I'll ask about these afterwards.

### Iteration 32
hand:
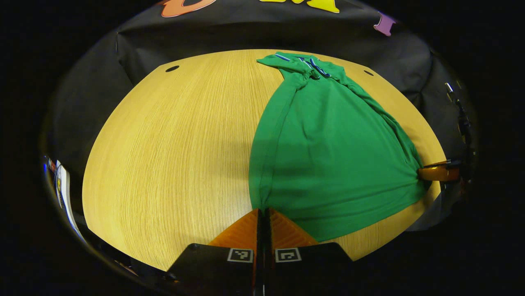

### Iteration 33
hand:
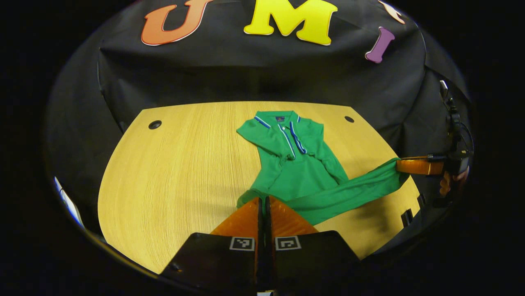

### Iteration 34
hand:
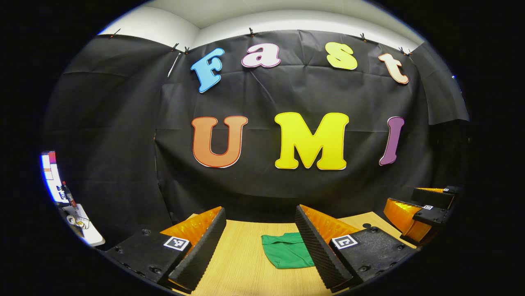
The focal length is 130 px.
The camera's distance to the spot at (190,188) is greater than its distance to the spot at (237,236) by 17.7 cm.
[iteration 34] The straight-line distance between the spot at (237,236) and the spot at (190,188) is 37.8 cm.
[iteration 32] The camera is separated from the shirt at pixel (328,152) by 16.7 cm.
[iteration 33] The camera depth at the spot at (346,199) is 19.6 cm.
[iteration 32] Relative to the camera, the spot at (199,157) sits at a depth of 15.9 cm.
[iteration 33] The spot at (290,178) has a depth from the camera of 24.2 cm.
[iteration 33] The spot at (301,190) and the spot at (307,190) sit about 1.4 cm from each other.
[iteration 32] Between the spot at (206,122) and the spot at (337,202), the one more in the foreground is the spot at (337,202).
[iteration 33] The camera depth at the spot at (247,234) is 6.9 cm.
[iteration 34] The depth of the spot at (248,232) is 46.7 cm.
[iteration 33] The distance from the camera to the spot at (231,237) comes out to 5.9 cm.
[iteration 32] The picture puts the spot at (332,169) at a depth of 15.5 cm.
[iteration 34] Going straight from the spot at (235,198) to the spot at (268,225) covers 21.6 cm.
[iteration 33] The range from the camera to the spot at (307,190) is 22.1 cm.
